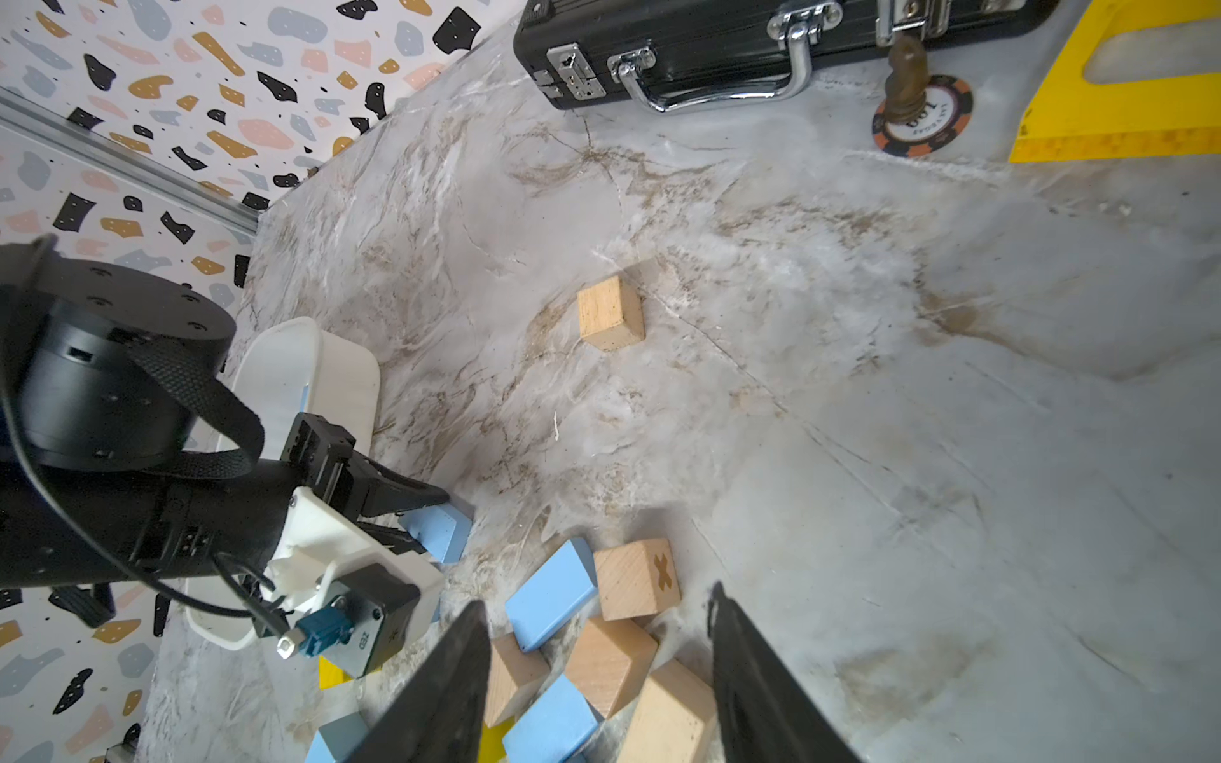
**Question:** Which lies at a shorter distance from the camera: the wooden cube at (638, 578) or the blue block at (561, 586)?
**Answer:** wooden cube

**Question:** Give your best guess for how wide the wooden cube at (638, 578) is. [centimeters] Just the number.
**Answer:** 4.0

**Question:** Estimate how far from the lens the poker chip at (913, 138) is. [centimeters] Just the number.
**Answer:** 20.8

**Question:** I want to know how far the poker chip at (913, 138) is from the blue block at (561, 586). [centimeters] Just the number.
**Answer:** 28.1

